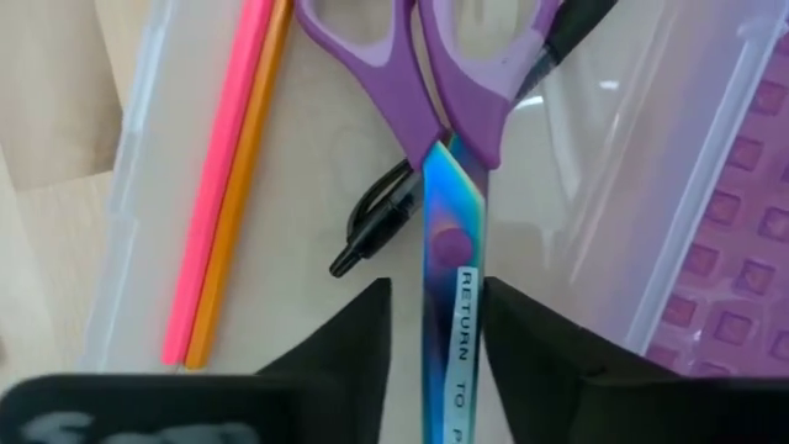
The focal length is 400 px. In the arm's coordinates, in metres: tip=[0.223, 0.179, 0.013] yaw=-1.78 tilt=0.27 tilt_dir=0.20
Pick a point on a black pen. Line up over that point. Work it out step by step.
Black pen: at (384, 222)
Spot straight below the gripper: (434, 291)
Offset right in the picture ≈ -0.016 m
Offset up in the picture ≈ 0.018 m
Picture right, in the arm's axes = (cos(yaw), sin(yaw)) = (cos(-1.78), sin(-1.78)) = (-0.208, -0.978)
Picture up, in the arm's axes = (-sin(yaw), cos(yaw)) = (0.978, -0.208)
Move = offset right * picture right + offset up * picture up = -0.016 * (-0.208, -0.978) + 0.018 * (0.978, -0.208) = (0.021, 0.012) m
Goal = tip + move = (0.223, 0.179) + (0.021, 0.012) = (0.244, 0.191) m
Distance to move = sqrt(0.021^2 + 0.012^2) = 0.024 m
Lined up before the move (within 0.02 m)? 0.024 >= 0.02, so no
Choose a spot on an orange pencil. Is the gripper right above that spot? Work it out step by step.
Orange pencil: at (231, 220)
Spot straight below the gripper: (434, 291)
Offset right in the picture ≈ -0.066 m
Offset up in the picture ≈ 0.018 m
Picture right, in the arm's axes = (cos(yaw), sin(yaw)) = (cos(-1.78), sin(-1.78)) = (-0.208, -0.978)
Picture up, in the arm's axes = (-sin(yaw), cos(yaw)) = (0.978, -0.208)
Move = offset right * picture right + offset up * picture up = -0.066 * (-0.208, -0.978) + 0.018 * (0.978, -0.208) = (0.031, 0.061) m
Goal = tip + move = (0.223, 0.179) + (0.031, 0.061) = (0.254, 0.240) m
Distance to move = sqrt(0.031^2 + 0.061^2) = 0.068 m
Lined up (within 0.02 m)? 0.068 >= 0.02, so no
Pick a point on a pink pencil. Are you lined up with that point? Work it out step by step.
Pink pencil: at (228, 162)
Spot straight below the gripper: (434, 291)
Offset right in the picture ≈ -0.067 m
Offset up in the picture ≈ 0.036 m
Picture right, in the arm's axes = (cos(yaw), sin(yaw)) = (cos(-1.78), sin(-1.78)) = (-0.208, -0.978)
Picture up, in the arm's axes = (-sin(yaw), cos(yaw)) = (0.978, -0.208)
Move = offset right * picture right + offset up * picture up = -0.067 * (-0.208, -0.978) + 0.036 * (0.978, -0.208) = (0.049, 0.058) m
Goal = tip + move = (0.223, 0.179) + (0.049, 0.058) = (0.272, 0.237) m
Distance to move = sqrt(0.049^2 + 0.058^2) = 0.076 m
Lined up (within 0.02 m)? 0.076 >= 0.02, so no
